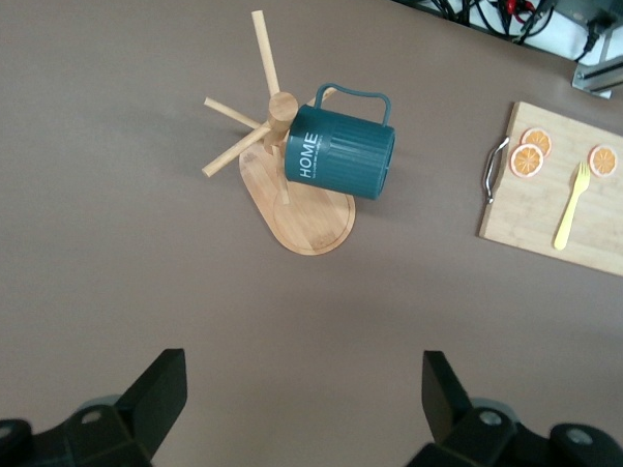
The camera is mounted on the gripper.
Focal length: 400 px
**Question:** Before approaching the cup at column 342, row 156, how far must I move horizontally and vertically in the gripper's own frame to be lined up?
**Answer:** Go 0.9in to the right and 4.2in up.

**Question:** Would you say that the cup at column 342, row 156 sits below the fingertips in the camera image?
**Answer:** No.

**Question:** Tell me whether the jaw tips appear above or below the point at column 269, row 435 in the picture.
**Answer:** The jaw tips appear above the point at column 269, row 435 in the picture.

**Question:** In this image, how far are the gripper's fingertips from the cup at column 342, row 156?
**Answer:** Estimated at 10.0in.

